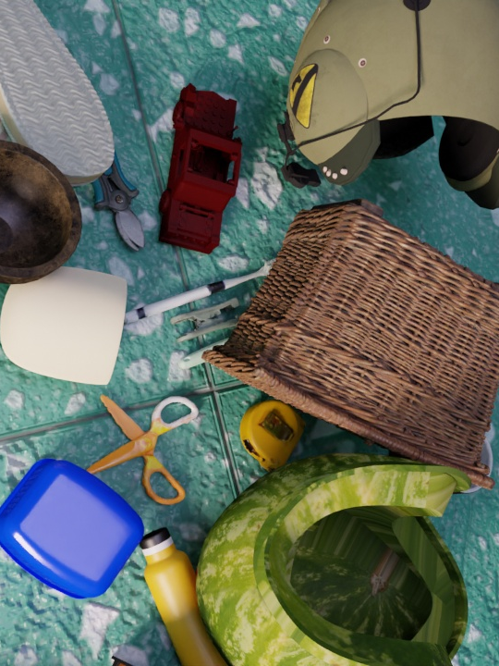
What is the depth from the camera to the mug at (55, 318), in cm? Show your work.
Opposite edges: (0, 325), (124, 325)
Real span across the view ≈ 11.0 cm
Span in pixels = 124 - 0 = 124 px
Focal length ≈ 850 px
Distance from the camera = focal length × real span / span in pixels = 850 × 11.0 / 124 = 75.4 cm
